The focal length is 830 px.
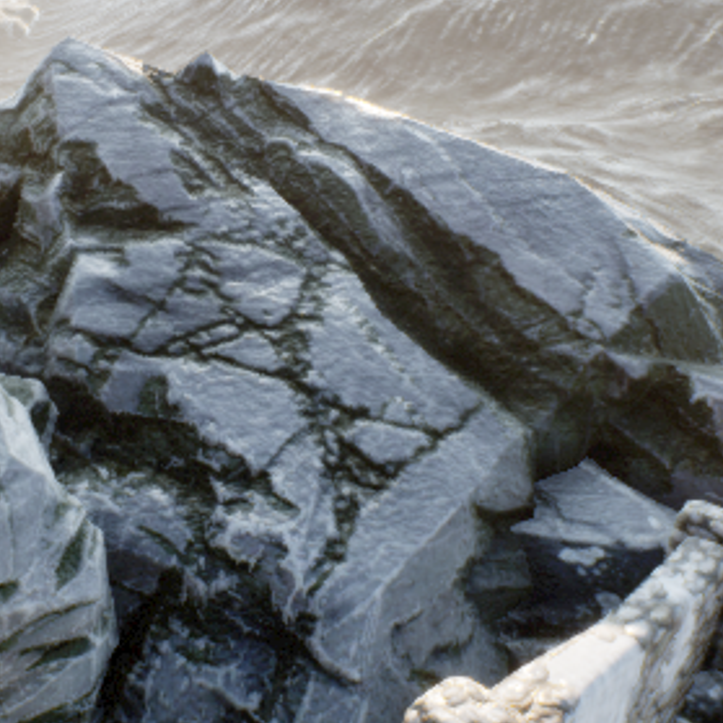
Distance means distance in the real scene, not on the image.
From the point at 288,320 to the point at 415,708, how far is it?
626cm

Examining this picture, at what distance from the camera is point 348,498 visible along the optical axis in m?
9.82

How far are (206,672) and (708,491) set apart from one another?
7443mm

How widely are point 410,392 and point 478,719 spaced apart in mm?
5550

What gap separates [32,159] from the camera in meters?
14.0

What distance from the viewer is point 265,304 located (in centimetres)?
1153

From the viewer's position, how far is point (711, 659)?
11.0 m

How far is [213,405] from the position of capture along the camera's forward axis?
397 inches

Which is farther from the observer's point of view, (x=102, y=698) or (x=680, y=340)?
(x=680, y=340)

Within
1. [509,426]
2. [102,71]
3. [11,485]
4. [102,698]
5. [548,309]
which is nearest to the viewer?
[11,485]

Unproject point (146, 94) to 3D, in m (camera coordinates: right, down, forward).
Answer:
(-3.90, -4.85, 14.11)

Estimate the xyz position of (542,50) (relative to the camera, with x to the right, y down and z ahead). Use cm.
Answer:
(1606, -2839, 7545)

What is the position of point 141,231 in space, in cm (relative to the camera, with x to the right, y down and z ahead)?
(-338, -198, 1219)

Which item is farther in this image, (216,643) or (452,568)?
(452,568)

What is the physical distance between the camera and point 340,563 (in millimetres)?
9177

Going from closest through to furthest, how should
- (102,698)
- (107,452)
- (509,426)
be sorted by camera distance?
(102,698) < (107,452) < (509,426)

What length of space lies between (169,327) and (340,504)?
3182 millimetres

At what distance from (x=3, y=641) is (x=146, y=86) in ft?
33.5

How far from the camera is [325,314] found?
11.6m

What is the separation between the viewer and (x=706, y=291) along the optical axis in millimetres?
16202

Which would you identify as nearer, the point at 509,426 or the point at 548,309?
the point at 509,426

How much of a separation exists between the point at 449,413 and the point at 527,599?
2743 millimetres

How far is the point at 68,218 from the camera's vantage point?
12259 mm
